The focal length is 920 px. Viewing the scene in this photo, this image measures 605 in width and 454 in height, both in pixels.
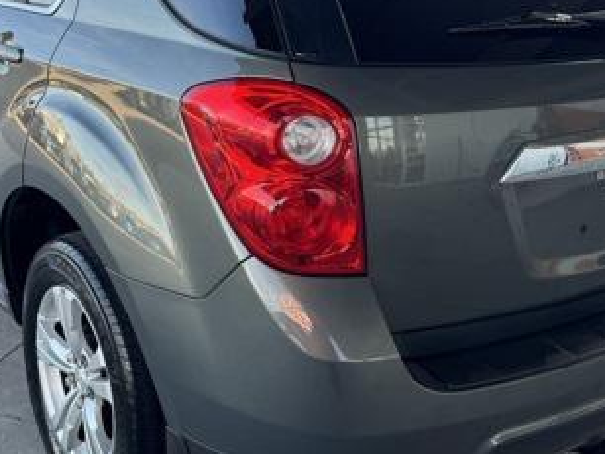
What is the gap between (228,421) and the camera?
186cm

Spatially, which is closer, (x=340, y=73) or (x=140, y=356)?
(x=340, y=73)

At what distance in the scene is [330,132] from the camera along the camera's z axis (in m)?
1.71

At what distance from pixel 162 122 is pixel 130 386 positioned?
0.65 m

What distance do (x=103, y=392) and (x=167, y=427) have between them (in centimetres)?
41

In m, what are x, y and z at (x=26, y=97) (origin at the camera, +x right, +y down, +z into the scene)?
(-0.75, -0.35, 2.44)

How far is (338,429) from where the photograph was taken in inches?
68.8

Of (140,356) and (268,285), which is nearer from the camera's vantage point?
(268,285)

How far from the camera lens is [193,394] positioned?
6.30ft

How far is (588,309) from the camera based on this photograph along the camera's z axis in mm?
2095

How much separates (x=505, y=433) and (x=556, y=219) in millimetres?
453

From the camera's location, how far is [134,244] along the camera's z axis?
198 centimetres

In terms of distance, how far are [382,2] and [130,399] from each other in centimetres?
108

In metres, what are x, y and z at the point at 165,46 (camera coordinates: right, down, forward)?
(-0.30, -0.39, 1.96)

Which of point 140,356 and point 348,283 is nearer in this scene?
point 348,283

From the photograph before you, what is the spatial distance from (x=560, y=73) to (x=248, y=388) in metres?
0.91

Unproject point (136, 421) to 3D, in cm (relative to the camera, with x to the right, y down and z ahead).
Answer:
(-39, 46, 219)

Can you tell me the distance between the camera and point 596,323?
2084mm

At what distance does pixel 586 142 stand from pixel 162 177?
0.89 metres

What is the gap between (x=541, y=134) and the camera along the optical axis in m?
1.86

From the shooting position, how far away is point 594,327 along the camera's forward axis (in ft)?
6.79
